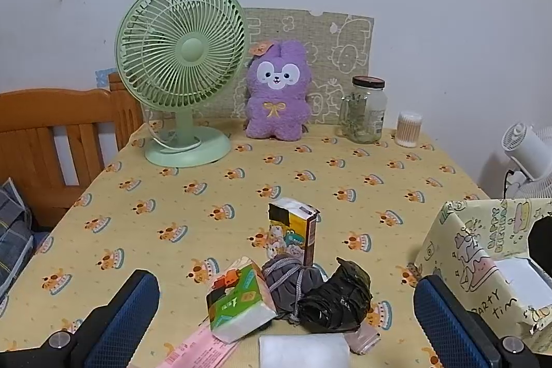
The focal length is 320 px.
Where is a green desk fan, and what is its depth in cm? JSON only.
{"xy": [182, 64], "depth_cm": 42.5}
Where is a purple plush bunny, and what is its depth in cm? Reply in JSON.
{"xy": [276, 95], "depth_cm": 63.9}
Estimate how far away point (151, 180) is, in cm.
50.0
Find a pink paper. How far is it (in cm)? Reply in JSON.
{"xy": [195, 354], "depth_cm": 23.0}
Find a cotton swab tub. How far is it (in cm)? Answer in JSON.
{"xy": [408, 128], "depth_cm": 67.3}
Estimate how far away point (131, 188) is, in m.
0.472
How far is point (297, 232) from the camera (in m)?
0.315
